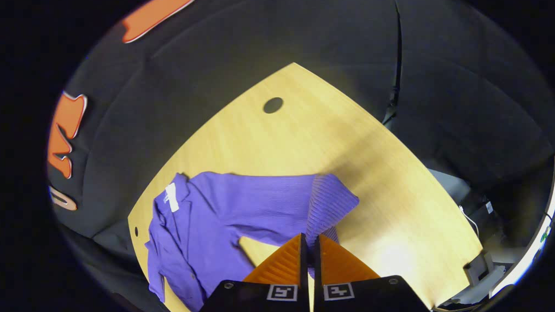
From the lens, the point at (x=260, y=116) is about 41.1 cm away.
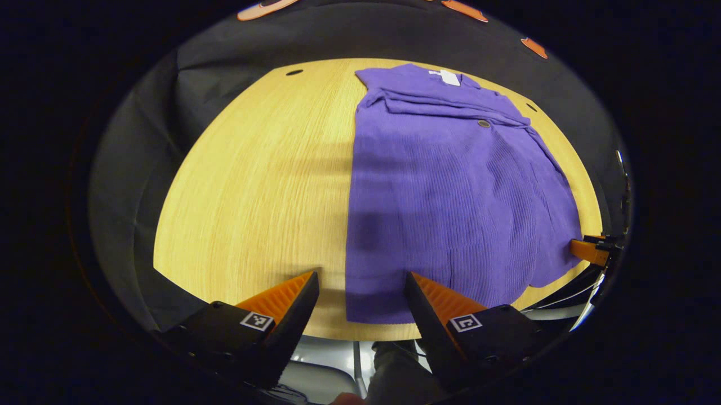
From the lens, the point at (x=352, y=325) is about 13.1 cm away.
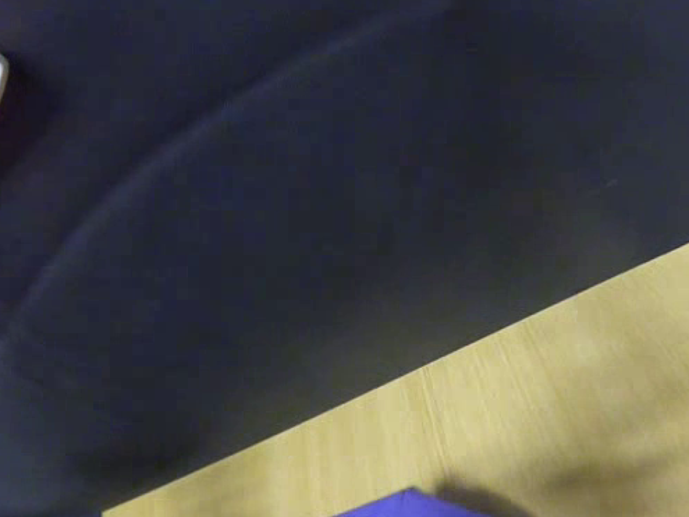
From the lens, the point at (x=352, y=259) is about 24.4 cm away.
